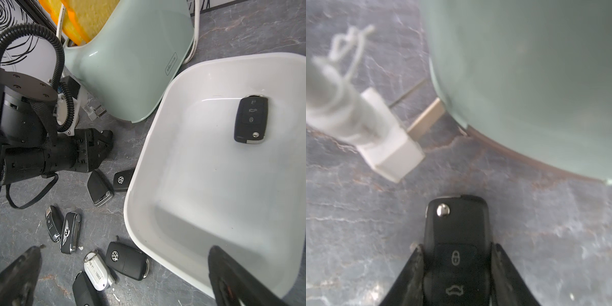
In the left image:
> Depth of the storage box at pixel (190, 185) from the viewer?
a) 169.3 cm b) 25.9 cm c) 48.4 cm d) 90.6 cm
b
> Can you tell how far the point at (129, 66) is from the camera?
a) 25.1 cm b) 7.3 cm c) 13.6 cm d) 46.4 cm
a
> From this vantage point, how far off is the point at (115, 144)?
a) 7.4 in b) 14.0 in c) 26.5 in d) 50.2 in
b
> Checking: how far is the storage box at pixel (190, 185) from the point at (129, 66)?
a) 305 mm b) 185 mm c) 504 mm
b
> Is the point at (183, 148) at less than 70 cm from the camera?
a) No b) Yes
b
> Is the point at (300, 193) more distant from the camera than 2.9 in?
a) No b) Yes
b
